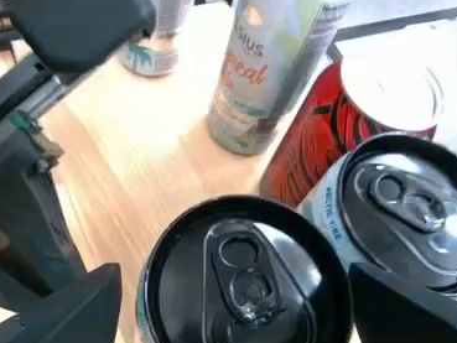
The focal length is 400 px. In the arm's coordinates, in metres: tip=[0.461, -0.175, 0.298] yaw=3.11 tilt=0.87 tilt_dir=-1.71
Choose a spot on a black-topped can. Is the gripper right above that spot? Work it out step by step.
Black-topped can: at (245, 299)
Spot straight below the gripper: (244, 284)
Gap right in the picture ≈ -0.002 m
Gap up in the picture ≈ -0.006 m
Picture right, in the arm's axes = (cos(yaw), sin(yaw)) = (cos(3.11), sin(3.11)) = (-1.000, 0.032)
Picture up, in the arm's axes = (-sin(yaw), cos(yaw)) = (-0.032, -1.000)
Move = gap right * picture right + gap up * picture up = -0.002 * (-1.000, 0.032) + (-0.006) * (-0.032, -1.000) = (0.002, 0.006) m
Target = tip + move = (0.461, -0.175) + (0.002, 0.006) = (0.463, -0.169) m
Length of the move = sqrt(0.002^2 + 0.006^2) = 0.006 m
Lined up (within 0.02 m)? 0.006 < 0.02, so yes
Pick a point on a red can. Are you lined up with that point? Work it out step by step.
Red can: at (375, 102)
Spot straight below the gripper: (244, 284)
Gap right in the picture ≈ 0.070 m
Gap up in the picture ≈ 0.097 m
Picture right, in the arm's axes = (cos(yaw), sin(yaw)) = (cos(3.11), sin(3.11)) = (-1.000, 0.032)
Picture up, in the arm's axes = (-sin(yaw), cos(yaw)) = (-0.032, -1.000)
Move = gap right * picture right + gap up * picture up = 0.070 * (-1.000, 0.032) + 0.097 * (-0.032, -1.000) = (-0.073, -0.095) m
Target = tip + move = (0.461, -0.175) + (-0.073, -0.095) = (0.388, -0.270) m
Length of the move = sqrt((-0.073)^2 + (-0.095)^2) = 0.120 m
Lined up (within 0.02 m)? 0.120 >= 0.02, so no
